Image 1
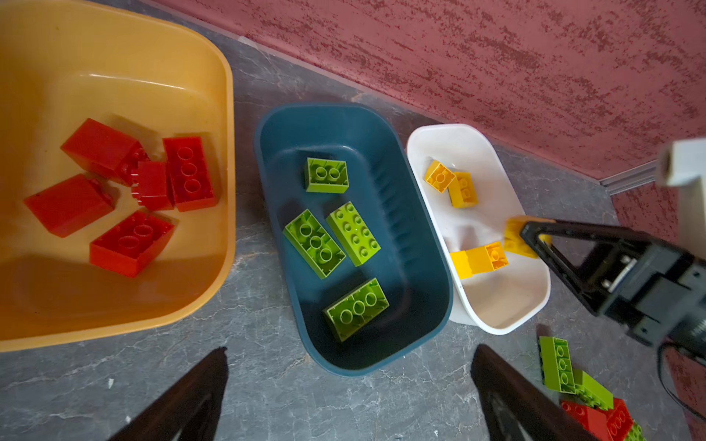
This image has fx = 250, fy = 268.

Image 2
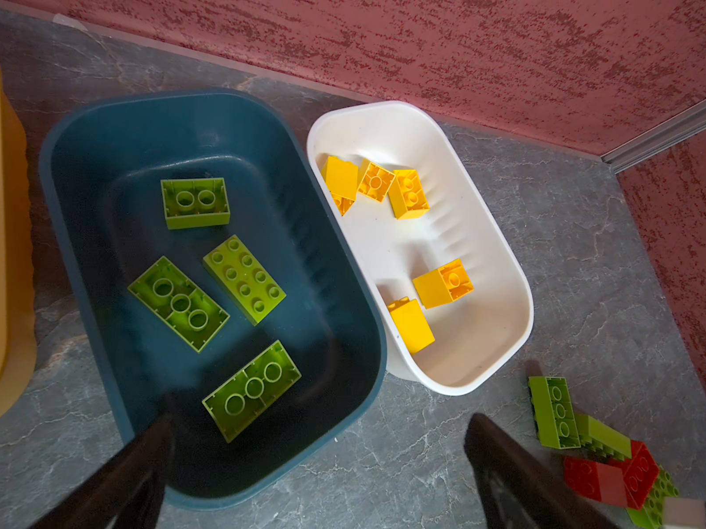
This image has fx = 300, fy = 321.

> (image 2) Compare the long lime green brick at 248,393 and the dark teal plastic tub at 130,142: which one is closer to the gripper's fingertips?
The long lime green brick.
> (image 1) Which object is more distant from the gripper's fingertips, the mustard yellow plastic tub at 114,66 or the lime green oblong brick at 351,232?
The mustard yellow plastic tub.
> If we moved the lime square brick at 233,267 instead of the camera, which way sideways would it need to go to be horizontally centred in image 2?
Right.
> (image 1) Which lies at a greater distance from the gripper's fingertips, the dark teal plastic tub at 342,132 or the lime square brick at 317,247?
The dark teal plastic tub.
